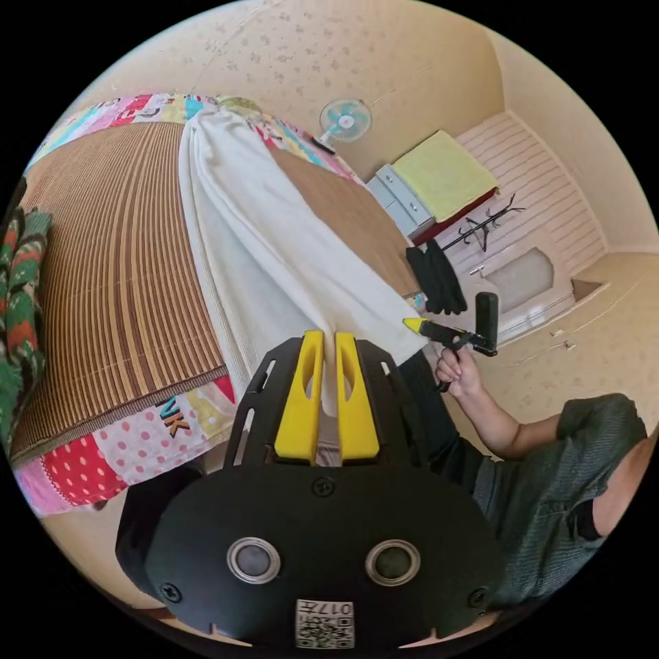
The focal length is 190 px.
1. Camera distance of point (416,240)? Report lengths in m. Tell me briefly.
Somewhere near 1.81 m.
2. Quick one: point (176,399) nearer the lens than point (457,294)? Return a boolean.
true
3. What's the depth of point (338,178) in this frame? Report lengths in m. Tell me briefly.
The camera is 0.76 m from point (338,178).
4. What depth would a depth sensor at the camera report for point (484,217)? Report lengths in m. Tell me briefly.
Around 1.39 m.
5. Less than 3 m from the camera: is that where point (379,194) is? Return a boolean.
true
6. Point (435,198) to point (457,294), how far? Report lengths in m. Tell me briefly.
Somewhere around 1.39 m.
